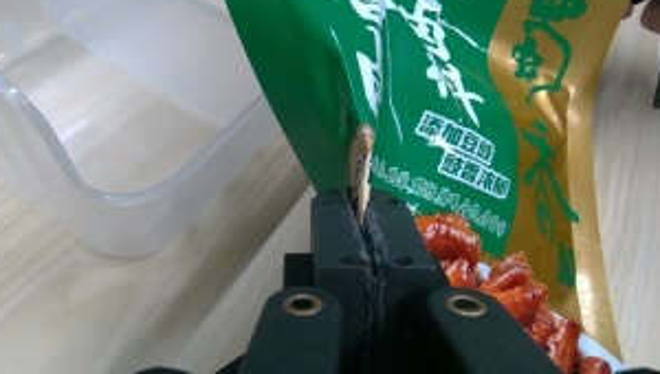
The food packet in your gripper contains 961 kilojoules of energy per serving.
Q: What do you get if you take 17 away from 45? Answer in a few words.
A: You get 28.
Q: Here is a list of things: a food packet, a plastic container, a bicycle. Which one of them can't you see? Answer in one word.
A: Bicycle
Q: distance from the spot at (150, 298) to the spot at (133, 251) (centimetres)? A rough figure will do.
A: It comes to 2 centimetres.
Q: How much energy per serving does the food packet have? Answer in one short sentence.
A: It has 961 kilojoules per serving.
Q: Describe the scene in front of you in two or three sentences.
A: My dark gripper is holding the edge of a shiny food packet with Chinese writing and a picture of reddish-brown food on it. To the left, an open, see-through container sits on a light wood-patterned surface.
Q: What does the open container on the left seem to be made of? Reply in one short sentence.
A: It seems to be made of translucent plastic.
